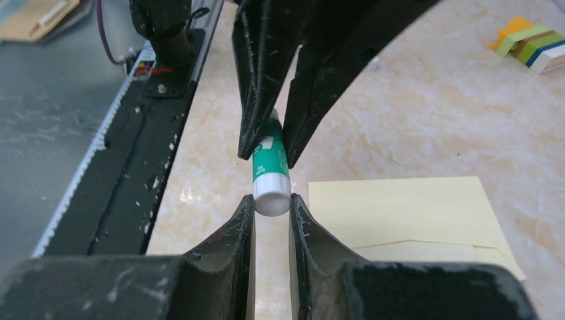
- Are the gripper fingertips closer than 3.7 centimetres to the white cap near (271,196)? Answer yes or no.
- Yes.
